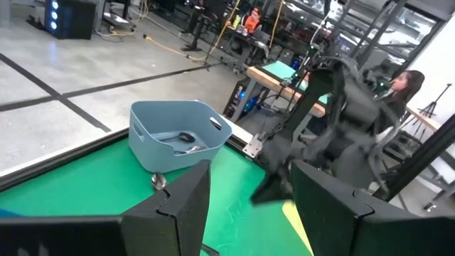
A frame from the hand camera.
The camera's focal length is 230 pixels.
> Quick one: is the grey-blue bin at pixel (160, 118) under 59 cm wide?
yep
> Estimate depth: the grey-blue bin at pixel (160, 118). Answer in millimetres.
686 mm
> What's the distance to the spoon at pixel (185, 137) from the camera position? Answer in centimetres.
74.9 cm
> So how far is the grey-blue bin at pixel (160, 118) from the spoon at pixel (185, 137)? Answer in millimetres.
108 mm
